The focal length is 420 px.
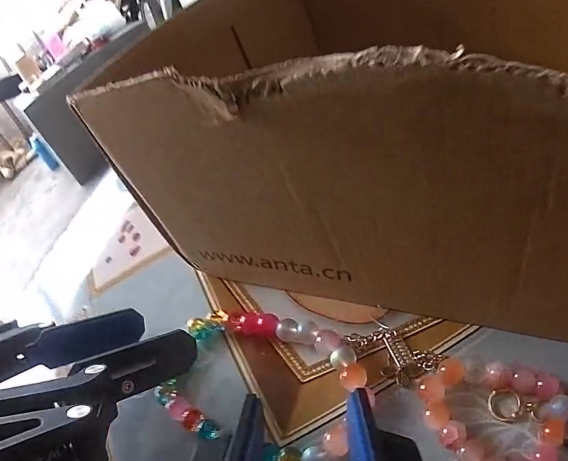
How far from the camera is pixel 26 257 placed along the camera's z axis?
4.257 feet

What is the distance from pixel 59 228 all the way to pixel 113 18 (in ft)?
2.912

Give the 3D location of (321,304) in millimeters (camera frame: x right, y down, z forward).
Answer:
(16, 33, 183)

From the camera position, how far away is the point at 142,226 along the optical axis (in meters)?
0.258

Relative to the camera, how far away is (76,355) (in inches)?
6.76

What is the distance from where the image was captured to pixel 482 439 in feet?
0.381

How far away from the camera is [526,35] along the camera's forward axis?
220 millimetres

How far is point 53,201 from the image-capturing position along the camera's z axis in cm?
150.1

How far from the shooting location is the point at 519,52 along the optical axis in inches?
9.07

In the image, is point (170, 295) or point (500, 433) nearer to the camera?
point (500, 433)

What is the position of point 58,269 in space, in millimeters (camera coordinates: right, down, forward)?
(-159, 21, 265)

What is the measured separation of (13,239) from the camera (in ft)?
4.743

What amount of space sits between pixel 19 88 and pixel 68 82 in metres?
0.327

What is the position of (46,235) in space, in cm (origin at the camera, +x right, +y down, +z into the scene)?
(-85.3, -1.3, 134.1)

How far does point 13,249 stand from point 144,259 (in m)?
1.504

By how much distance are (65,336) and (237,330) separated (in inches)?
3.19

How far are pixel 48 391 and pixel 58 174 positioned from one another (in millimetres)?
1841

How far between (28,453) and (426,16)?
1.015 feet

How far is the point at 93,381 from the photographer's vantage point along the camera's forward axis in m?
0.133
